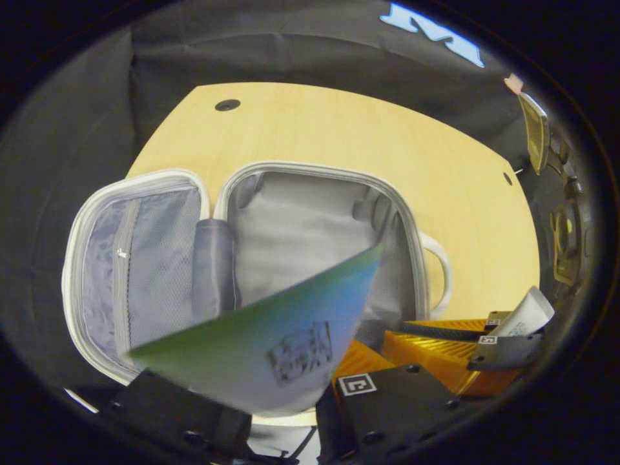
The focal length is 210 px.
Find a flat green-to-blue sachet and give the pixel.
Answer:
(271, 342)

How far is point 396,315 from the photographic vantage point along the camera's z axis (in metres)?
0.226

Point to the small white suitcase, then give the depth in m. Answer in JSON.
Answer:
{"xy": [316, 171], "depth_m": 0.241}

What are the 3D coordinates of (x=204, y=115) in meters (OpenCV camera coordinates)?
(-0.236, -0.318, 0.365)

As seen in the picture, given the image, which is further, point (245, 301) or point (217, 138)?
point (217, 138)

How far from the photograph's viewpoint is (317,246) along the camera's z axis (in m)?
0.282

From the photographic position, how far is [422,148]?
16.57 inches

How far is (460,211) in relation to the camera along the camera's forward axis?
1.222 feet

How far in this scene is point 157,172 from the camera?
199mm

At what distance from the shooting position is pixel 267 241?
0.270 metres

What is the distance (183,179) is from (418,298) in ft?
1.035

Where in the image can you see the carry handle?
(439,271)

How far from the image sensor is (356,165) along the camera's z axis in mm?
359

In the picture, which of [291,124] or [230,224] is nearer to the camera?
[230,224]

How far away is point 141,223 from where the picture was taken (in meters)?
0.202

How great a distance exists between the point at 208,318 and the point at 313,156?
32.7cm

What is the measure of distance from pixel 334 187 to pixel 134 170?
1.292 ft

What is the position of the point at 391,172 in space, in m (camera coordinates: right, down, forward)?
(0.161, -0.131, 0.368)

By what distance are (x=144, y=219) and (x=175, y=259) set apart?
8.6 cm
